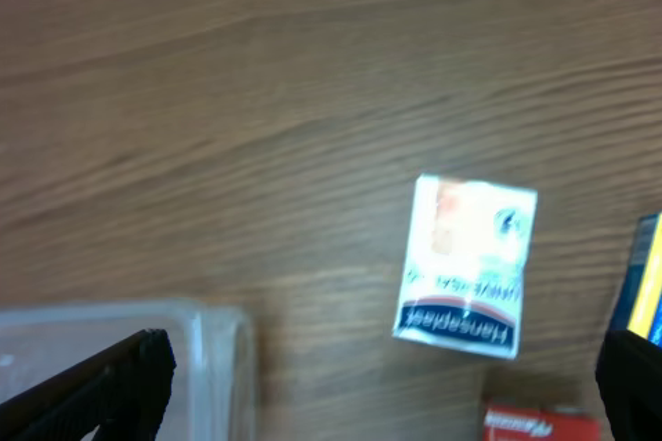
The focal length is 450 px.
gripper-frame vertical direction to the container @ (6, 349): Down.
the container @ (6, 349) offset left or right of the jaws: 295 mm left.
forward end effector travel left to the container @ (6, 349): 192 mm.
